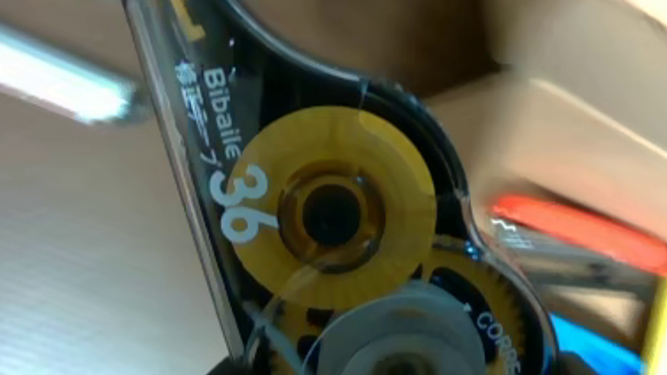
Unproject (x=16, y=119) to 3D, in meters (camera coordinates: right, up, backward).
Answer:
(-0.117, 0.026, -0.226)

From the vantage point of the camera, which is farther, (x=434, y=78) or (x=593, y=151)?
(x=434, y=78)

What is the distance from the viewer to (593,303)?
0.290 m

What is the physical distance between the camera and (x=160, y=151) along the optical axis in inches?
9.39

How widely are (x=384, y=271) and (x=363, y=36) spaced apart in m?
0.193

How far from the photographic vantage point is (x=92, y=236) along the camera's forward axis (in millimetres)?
233

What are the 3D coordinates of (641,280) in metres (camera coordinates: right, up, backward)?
(0.160, -0.048, -0.284)

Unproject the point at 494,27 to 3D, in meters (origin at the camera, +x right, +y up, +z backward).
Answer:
(0.080, 0.079, -0.276)

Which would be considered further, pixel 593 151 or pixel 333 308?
pixel 593 151

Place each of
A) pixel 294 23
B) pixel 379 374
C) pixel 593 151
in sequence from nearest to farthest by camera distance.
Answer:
pixel 379 374 < pixel 593 151 < pixel 294 23

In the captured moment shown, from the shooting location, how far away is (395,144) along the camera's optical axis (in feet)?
0.282

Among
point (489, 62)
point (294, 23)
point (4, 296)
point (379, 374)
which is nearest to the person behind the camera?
point (379, 374)

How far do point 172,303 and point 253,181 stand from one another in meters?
0.168

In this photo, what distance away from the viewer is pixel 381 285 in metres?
0.083

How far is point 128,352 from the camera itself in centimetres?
23.6

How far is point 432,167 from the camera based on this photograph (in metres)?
0.085

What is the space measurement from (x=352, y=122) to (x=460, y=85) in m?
0.198

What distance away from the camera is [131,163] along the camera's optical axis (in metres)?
0.236

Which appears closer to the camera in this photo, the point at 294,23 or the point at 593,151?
the point at 593,151

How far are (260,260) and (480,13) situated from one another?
8.88 inches

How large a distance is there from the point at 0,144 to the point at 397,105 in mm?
191

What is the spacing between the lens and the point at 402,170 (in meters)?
0.085

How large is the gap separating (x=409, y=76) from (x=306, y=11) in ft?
0.179
